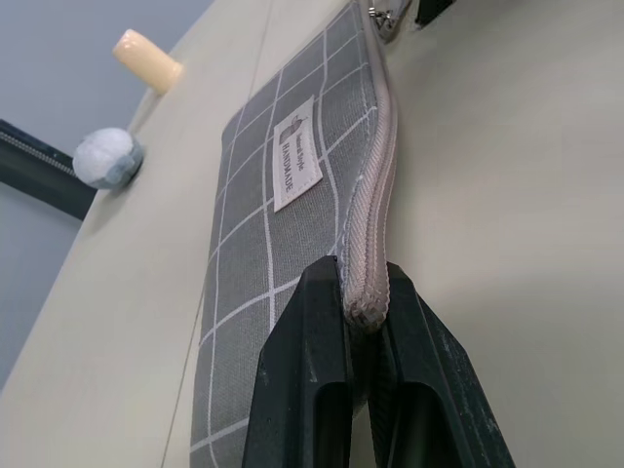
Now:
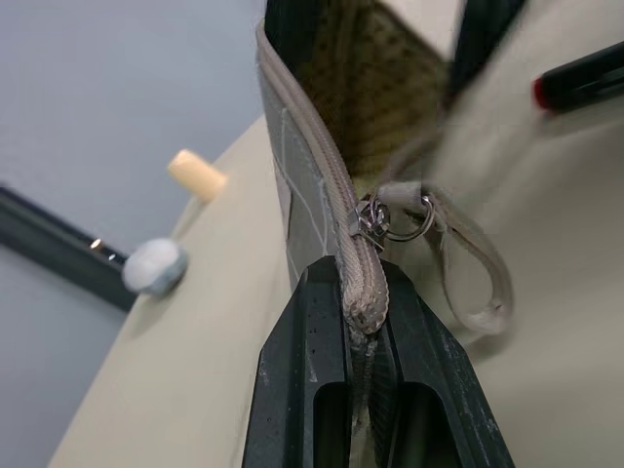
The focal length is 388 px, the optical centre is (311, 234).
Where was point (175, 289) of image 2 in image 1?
[133, 181]
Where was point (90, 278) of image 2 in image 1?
[42, 183]
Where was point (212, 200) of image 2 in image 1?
[166, 91]
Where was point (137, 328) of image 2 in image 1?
[96, 224]
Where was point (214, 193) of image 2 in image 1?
[169, 83]
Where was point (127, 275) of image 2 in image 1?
[77, 166]
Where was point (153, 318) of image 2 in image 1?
[111, 212]
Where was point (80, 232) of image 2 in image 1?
[24, 133]
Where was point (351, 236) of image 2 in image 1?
moved
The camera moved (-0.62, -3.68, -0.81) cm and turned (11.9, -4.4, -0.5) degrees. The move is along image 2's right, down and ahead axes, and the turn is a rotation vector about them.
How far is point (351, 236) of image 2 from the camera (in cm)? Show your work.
Same point in image 1: it moved, so can't triangulate
Estimated depth ≈ 7.9 cm
